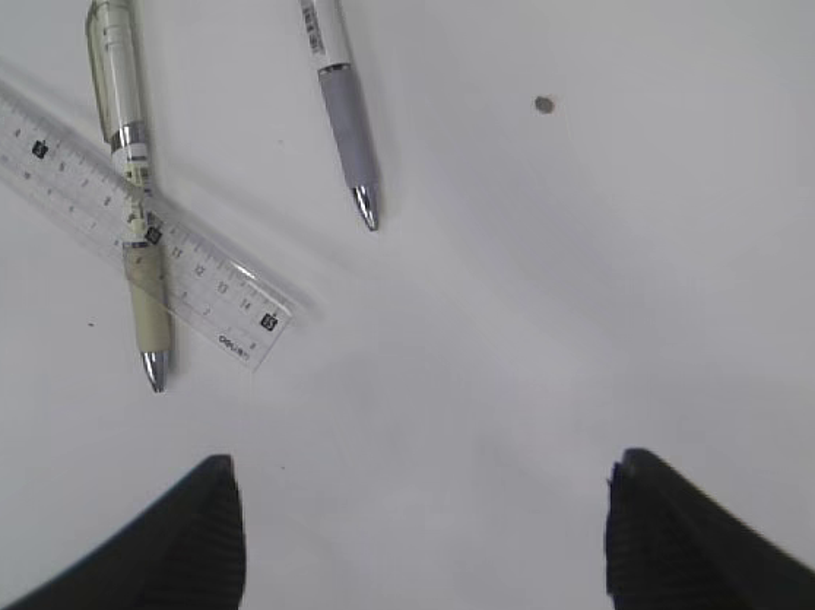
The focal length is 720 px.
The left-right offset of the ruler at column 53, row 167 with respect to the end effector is thirteen centimetres left.
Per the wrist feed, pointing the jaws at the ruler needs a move up.
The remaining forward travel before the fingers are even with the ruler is sixteen centimetres.
